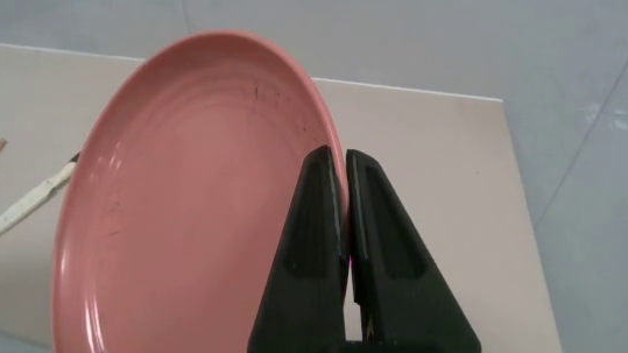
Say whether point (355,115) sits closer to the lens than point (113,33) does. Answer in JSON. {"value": true}
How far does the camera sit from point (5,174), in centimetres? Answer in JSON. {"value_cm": 56.8}
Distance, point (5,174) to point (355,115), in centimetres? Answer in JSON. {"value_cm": 55.7}
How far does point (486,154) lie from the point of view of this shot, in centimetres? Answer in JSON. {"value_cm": 57.8}
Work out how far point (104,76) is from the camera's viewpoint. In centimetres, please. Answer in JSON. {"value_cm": 80.1}
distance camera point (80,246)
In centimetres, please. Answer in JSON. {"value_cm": 18.6}
